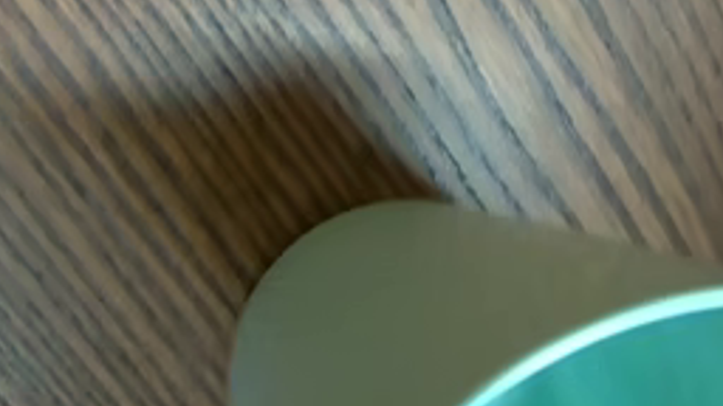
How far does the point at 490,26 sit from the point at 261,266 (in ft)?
0.181

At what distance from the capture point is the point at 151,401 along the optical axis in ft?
0.493

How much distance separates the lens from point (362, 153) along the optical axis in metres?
0.154

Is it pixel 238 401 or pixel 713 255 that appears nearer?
pixel 238 401

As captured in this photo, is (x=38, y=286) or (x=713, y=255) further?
(x=713, y=255)

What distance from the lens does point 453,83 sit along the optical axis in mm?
157

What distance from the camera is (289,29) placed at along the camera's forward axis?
146 millimetres

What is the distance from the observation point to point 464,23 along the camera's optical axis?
0.156 m

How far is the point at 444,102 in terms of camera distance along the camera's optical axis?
15.7cm

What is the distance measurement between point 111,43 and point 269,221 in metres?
0.038

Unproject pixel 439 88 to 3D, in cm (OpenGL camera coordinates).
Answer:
(1.2, 1.9, -15.6)

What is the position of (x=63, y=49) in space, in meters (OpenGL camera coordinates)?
(-0.045, 0.023, -0.136)

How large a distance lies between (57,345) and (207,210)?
0.107ft

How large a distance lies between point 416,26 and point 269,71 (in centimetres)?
2.5

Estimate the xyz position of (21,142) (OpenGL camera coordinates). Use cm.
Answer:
(-5.2, 0.9, -13.6)

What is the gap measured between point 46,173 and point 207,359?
0.133ft

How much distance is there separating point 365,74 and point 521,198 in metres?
0.037

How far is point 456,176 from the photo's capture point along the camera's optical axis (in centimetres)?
16.0

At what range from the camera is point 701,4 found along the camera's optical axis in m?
0.169

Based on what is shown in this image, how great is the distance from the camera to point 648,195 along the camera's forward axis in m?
0.173
